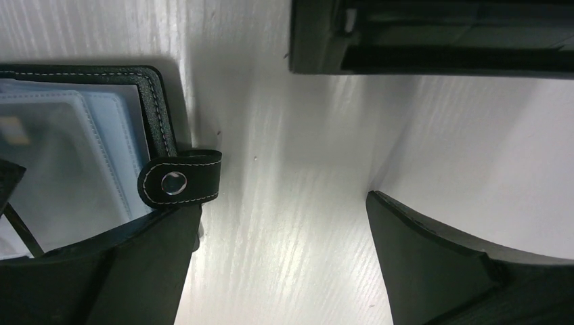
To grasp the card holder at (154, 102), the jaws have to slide left.
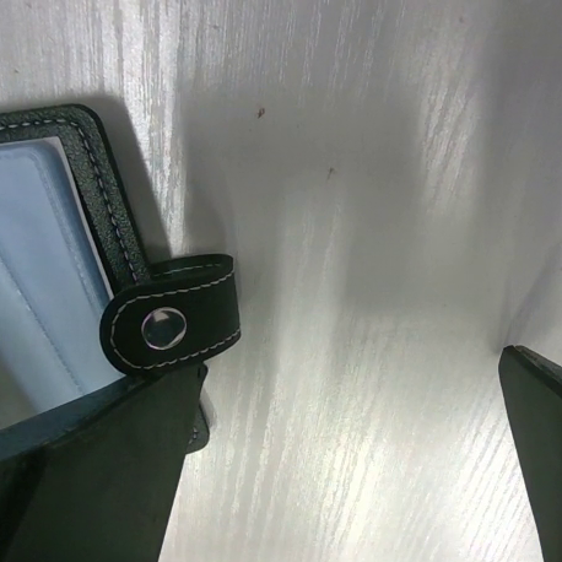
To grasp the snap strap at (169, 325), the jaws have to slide left.
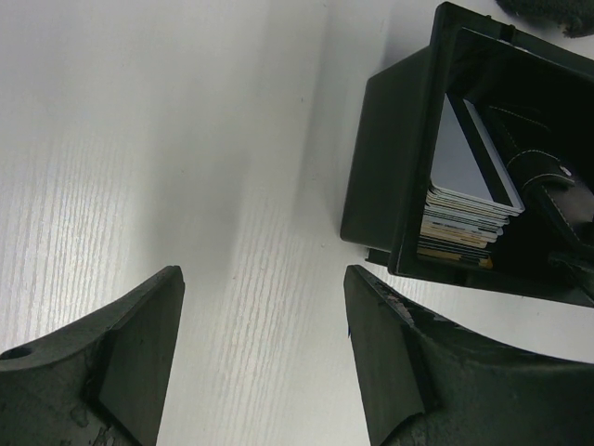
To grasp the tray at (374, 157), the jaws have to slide right.
